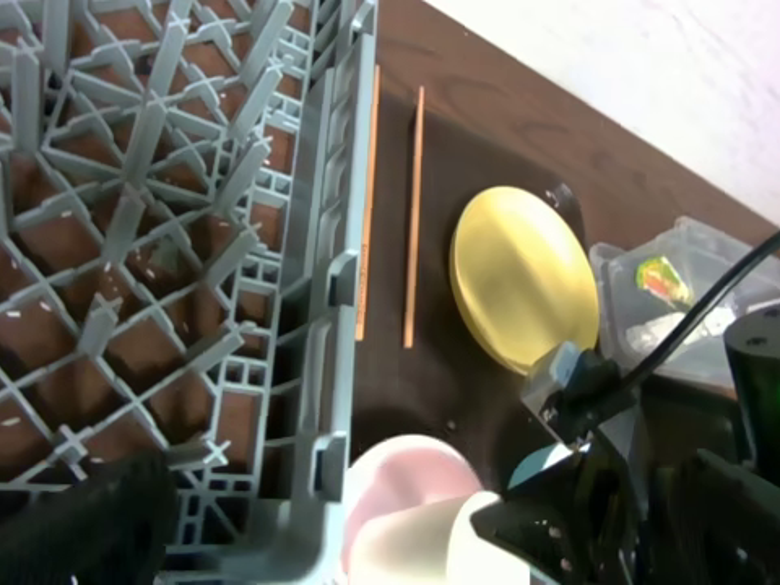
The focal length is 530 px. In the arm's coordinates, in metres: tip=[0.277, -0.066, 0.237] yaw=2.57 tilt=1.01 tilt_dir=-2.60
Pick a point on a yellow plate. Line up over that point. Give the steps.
Yellow plate: pixel (519, 265)
Going straight down, the gripper lands at: (147, 500)
Error right in the picture ≈ 0.279 m
Error up in the picture ≈ 0.215 m
Picture right, in the arm's axes = (cos(yaw), sin(yaw)) = (cos(2.57), sin(2.57)) = (-0.841, 0.541)
Picture up, in the arm's axes = (-sin(yaw), cos(yaw)) = (-0.541, -0.841)
Move = error right × picture right + error up × picture up = 0.279 × (-0.841, 0.541) + 0.215 × (-0.541, -0.841) = (-0.351, -0.030) m
New position = tip + move = (0.277, -0.066) + (-0.351, -0.030) = (-0.074, -0.096) m
Distance to move = √((-0.351)² + (-0.030)²) = 0.352 m
Already lined up (within 0.02 m)? 0.352 ≥ 0.02, so no
